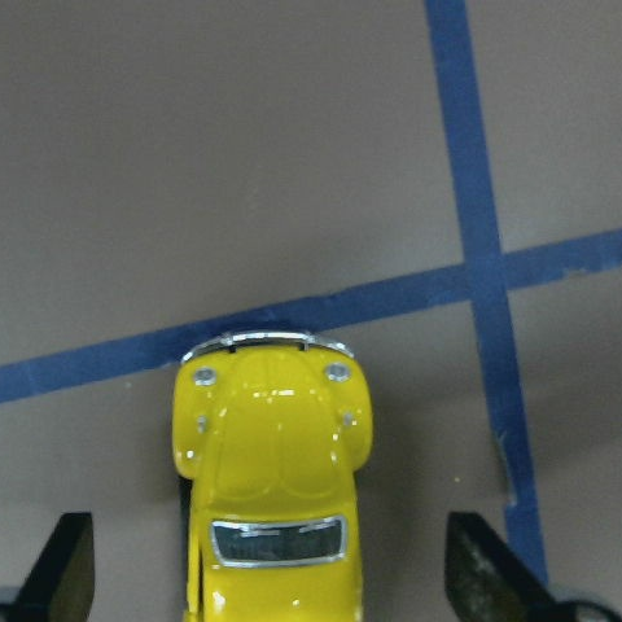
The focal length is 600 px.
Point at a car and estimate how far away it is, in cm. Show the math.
Location: (272, 407)
Edges: (182, 476), (353, 476)
Span in the image = 353 - 182 = 171 px
Real span ≈ 4.0 cm
Distance = focal length * real span / span in the image = 600 * 4.0 / 171 = 14.0 cm
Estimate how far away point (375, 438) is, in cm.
16.8
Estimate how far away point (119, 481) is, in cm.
16.8
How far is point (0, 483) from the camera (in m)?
0.167
